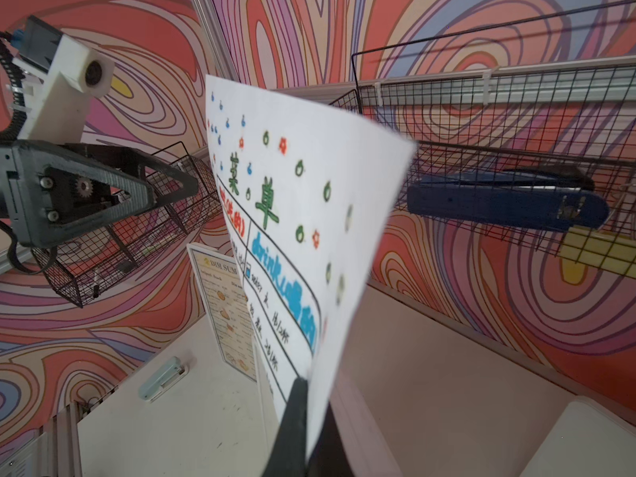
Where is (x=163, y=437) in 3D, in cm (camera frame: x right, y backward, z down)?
(-32.5, -55.2, 39.0)

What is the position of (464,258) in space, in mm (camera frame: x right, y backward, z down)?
(291, -539, 37)

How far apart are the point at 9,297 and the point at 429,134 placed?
88.8 cm

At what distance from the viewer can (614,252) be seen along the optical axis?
200 mm

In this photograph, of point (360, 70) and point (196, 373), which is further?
point (196, 373)

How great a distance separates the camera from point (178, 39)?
2.053 ft

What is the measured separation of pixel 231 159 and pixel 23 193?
154 millimetres

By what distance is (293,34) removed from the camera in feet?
1.746

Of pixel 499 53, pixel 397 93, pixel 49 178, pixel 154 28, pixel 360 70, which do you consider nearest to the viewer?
pixel 49 178

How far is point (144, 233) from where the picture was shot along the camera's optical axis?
63.6 cm

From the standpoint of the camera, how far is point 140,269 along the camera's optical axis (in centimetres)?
70.8

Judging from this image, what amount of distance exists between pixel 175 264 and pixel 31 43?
64.3 cm

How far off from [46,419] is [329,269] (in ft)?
3.209

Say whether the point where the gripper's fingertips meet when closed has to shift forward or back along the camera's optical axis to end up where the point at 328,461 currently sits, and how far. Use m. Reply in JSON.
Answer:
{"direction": "back", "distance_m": 0.035}

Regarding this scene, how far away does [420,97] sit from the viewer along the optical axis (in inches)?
15.16

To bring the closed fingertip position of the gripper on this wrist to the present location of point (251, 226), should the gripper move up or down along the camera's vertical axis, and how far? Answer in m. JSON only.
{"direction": "up", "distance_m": 0.056}

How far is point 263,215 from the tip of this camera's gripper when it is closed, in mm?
76

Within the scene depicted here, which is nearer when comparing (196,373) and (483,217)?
(483,217)

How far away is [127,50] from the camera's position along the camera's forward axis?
1.860 ft

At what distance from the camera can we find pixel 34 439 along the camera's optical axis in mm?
614

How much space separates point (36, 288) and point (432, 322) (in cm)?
88.5

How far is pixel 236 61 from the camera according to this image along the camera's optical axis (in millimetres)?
681

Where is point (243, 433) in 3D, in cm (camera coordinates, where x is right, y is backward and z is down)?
(-14.8, -52.4, 35.9)

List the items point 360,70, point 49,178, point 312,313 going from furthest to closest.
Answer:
point 360,70, point 49,178, point 312,313

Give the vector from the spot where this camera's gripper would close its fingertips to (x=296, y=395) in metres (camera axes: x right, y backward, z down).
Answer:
(-0.005, 0.013, -0.005)

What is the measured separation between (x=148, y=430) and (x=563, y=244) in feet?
2.520

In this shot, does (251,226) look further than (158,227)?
No
